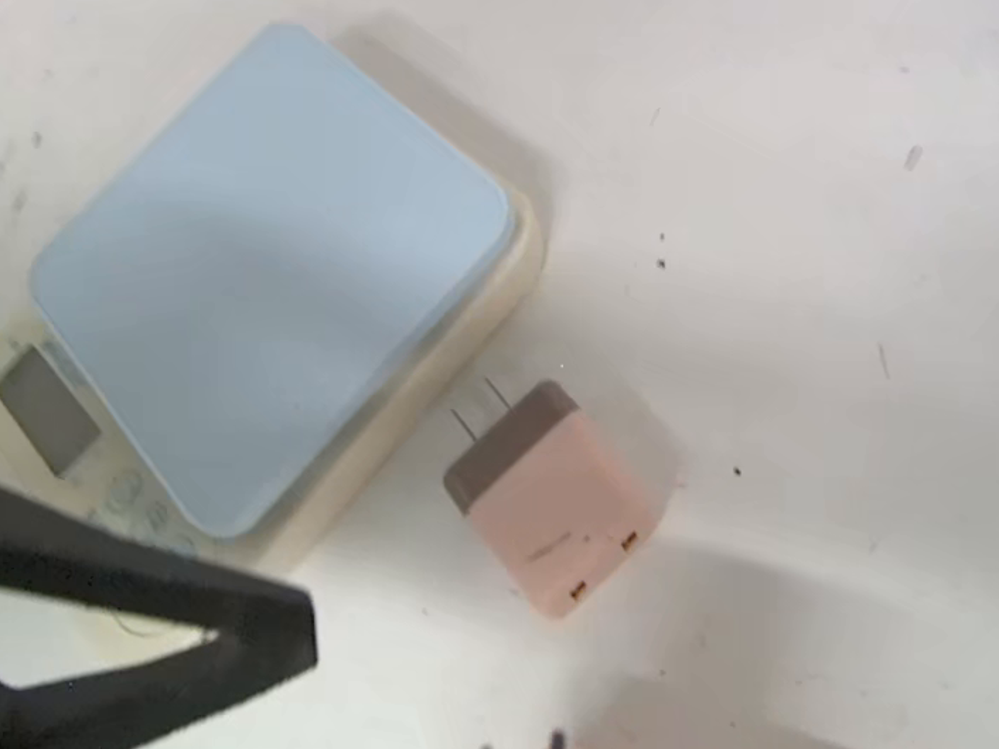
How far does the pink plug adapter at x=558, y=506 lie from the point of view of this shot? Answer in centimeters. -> 24.8 cm
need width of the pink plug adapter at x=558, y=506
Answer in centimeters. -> 4.0 cm
